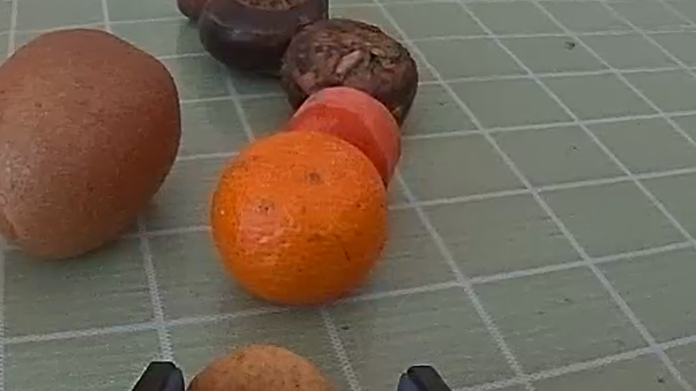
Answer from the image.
Prompt: Toward which side of the image, left or right, must the kiwi move to be horizontally centred?
Response: Right.

Prompt: For the kiwi, the stationary target, which direction must the mandarin be moved horizontally in the image?
Response: Left.

Prompt: Would the mandarin be too wide for fingers opened to 2 cm?
Response: Yes.

